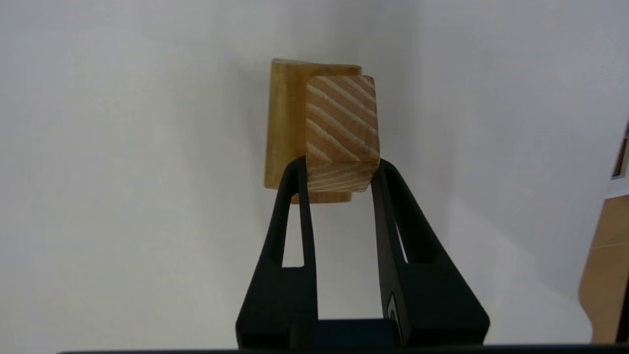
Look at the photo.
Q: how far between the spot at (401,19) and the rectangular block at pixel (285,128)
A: 8.5 cm
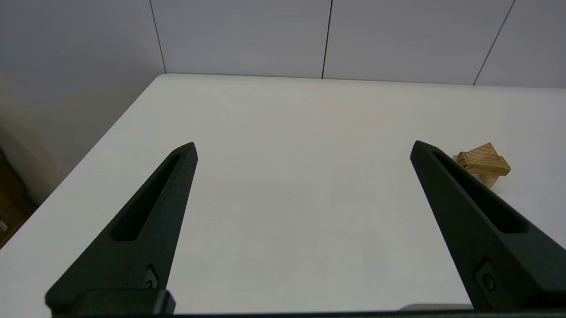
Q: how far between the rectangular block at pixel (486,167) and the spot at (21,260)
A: 58.6 cm
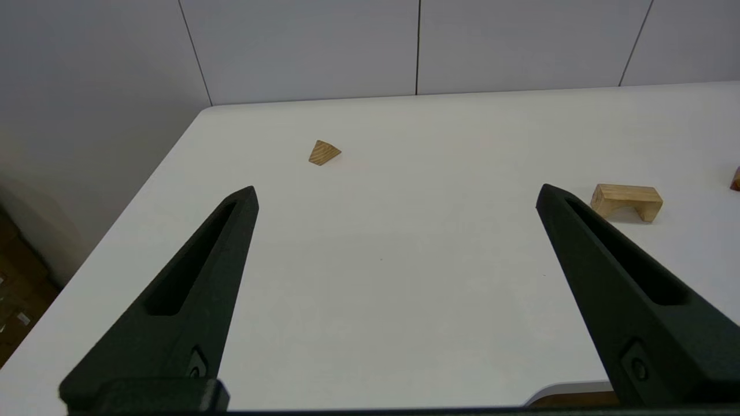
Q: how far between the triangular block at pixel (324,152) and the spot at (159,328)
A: 49.3 cm
